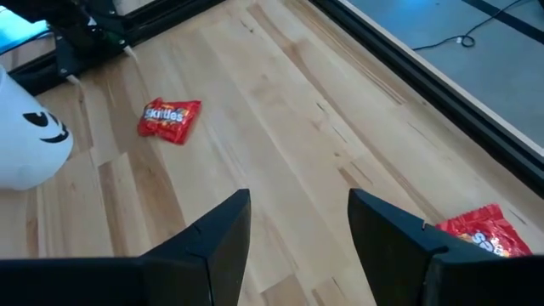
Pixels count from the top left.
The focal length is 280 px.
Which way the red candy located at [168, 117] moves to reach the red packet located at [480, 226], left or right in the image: right.
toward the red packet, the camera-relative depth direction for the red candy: closer
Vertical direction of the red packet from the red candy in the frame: down
